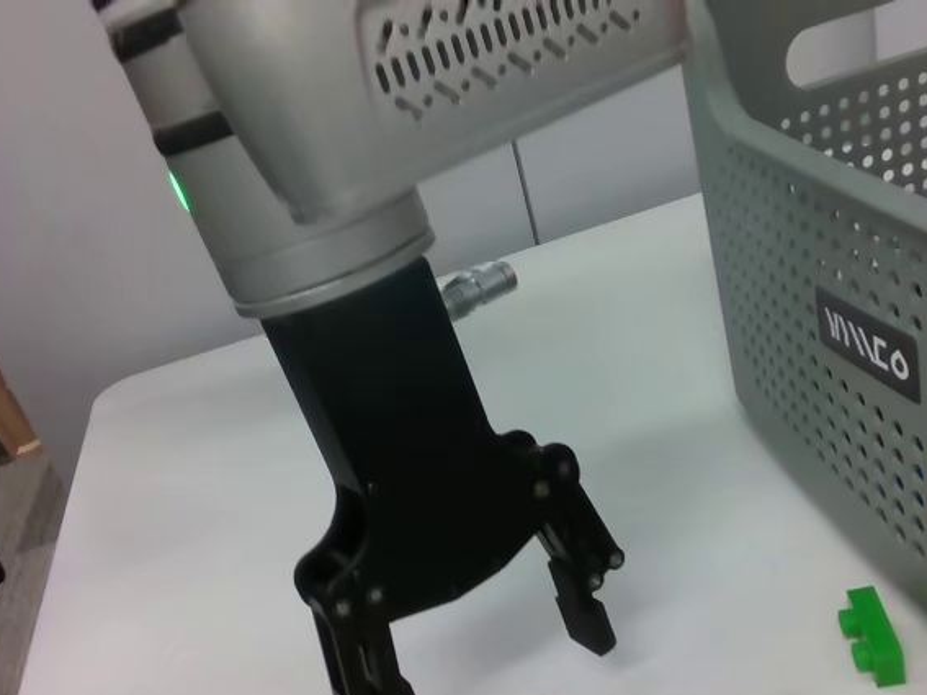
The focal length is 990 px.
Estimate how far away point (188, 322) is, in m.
0.700
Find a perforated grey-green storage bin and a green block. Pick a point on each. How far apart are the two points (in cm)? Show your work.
Perforated grey-green storage bin: at (872, 282), depth ≈ 28.7 cm
Green block: at (865, 622), depth ≈ 33.0 cm
Difference across the image ≈ 10.8 cm
Depth difference = 33.0 − 28.7 = 4.3 cm
Distance = √(difference across the image² + depth difference²) = √(10.8² + 4.3²) = 11.6 cm
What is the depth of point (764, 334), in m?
0.388
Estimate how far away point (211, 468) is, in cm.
54.5
